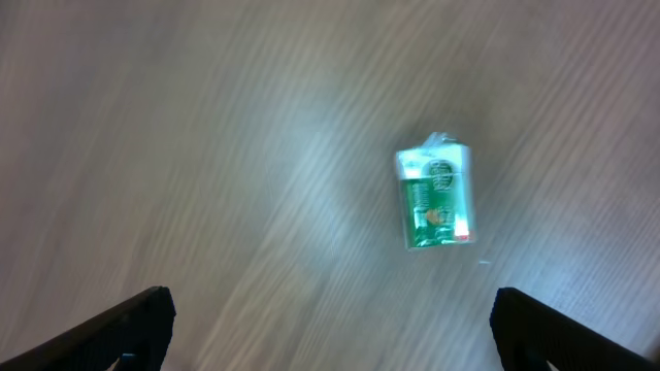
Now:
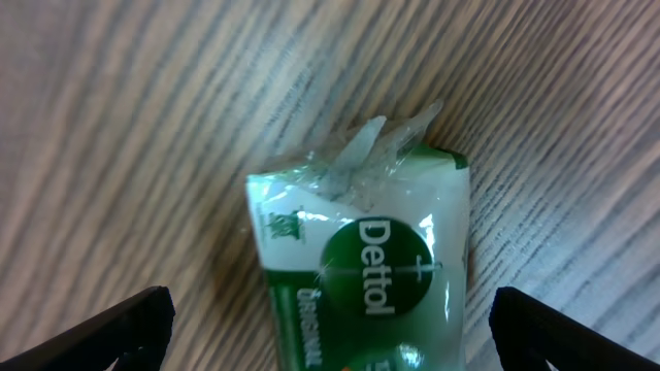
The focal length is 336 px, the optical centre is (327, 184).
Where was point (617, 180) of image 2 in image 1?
[512, 149]
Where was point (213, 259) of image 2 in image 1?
[371, 190]
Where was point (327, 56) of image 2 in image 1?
[412, 115]
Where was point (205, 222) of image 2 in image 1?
[368, 176]
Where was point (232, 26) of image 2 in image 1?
[379, 107]
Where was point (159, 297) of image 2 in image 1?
on the gripper
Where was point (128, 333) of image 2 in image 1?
on the gripper
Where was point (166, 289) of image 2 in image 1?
on the gripper
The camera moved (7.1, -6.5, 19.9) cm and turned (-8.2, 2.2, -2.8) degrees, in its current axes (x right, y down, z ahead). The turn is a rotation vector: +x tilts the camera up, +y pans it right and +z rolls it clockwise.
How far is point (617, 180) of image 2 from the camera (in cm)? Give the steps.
In image 1: (512, 149)
Lens distortion: small
Without the rotation = (512, 149) rotated by (8.2, -2.2, 2.8) degrees = (502, 109)
Parallax in x = 502 − 617 = -115 px
Pixels from centre = 502 − 327 = 175 px
Depth = (focal length × move right − pixels from centre × move ahead) / parallax = (336 × 7.1 − 175 × 19.9) / (-115) = (2385.6 − 3482.5) / (-115) = -1096.9 / (-115) = 9.5 cm
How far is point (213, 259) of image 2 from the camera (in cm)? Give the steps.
In image 1: (371, 190)
Lens distortion: small
Without the rotation = (371, 190) rotated by (8.2, -2.2, 2.8) degrees = (359, 144)
Parallax in x = 359 − 213 = 146 px
Pixels from centre = 359 − 327 = 32 px
Depth = (focal length × move right − pixels from centre × move ahead) / parallax = (336 × 7.1 − 32 × 19.9) / 146 = (2385.6 − 636.8) / 146 = 1748.8 / 146 = 12.0 cm
